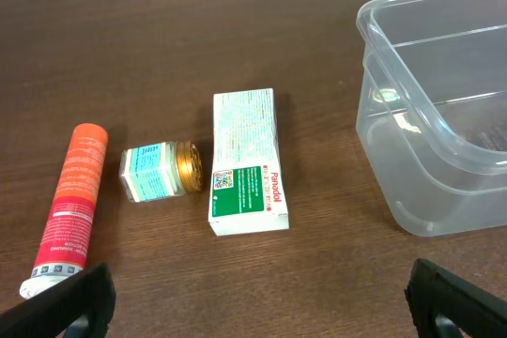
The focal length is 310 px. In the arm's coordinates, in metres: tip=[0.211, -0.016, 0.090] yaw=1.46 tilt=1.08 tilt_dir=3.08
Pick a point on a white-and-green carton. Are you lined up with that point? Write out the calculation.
White-and-green carton: pixel (247, 207)
Where the gripper would land, going straight down: (278, 329)
Gap right in the picture ≈ -0.018 m
Gap up in the picture ≈ 0.066 m
Picture right, in the arm's axes = (cos(yaw), sin(yaw)) = (cos(1.46), sin(1.46)) = (0.111, 0.994)
Picture up, in the arm's axes = (-sin(yaw), cos(yaw)) = (-0.994, 0.111)
Move = gap right × picture right + gap up × picture up = -0.018 × (0.111, 0.994) + 0.066 × (-0.994, 0.111) = (-0.068, -0.011) m
Goal = tip + move = (0.211, -0.016) + (-0.068, -0.011) = (0.143, -0.027) m
Distance to move = √((-0.068)² + (-0.011)²) = 0.069 m
Lined up (within 0.02 m)? 0.069 ≥ 0.02, so no
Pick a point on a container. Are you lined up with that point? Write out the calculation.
Container: pixel (460, 118)
Where the gripper would land, going straight down: (278, 329)
Gap right in the picture ≈ 0.156 m
Gap up in the picture ≈ 0.158 m
Picture right, in the arm's axes = (cos(yaw), sin(yaw)) = (cos(1.46), sin(1.46)) = (0.111, 0.994)
Picture up, in the arm's axes = (-sin(yaw), cos(yaw)) = (-0.994, 0.111)
Move = gap right × picture right + gap up × picture up = 0.156 × (0.111, 0.994) + 0.158 × (-0.994, 0.111) = (-0.140, 0.173) m
Goal = tip + move = (0.211, -0.016) + (-0.140, 0.173) = (0.071, 0.157) m
Distance to move = √((-0.140)² + 0.173²) = 0.223 m
Lined up (within 0.02 m)? 0.223 ≥ 0.02, so no
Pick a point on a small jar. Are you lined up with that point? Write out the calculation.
Small jar: pixel (161, 167)
Where the gripper would land, going straight down: (278, 329)
Gap right in the picture ≈ -0.078 m
Gap up in the picture ≈ 0.096 m
Picture right, in the arm's axes = (cos(yaw), sin(yaw)) = (cos(1.46), sin(1.46)) = (0.111, 0.994)
Picture up, in the arm's axes = (-sin(yaw), cos(yaw)) = (-0.994, 0.111)
Move = gap right × picture right + gap up × picture up = -0.078 × (0.111, 0.994) + 0.096 × (-0.994, 0.111) = (-0.104, -0.067) m
Goal = tip + move = (0.211, -0.016) + (-0.104, -0.067) = (0.107, -0.083) m
Distance to move = √((-0.104)² + (-0.067)²) = 0.124 m
Lined up (within 0.02 m)? 0.124 ≥ 0.02, so no
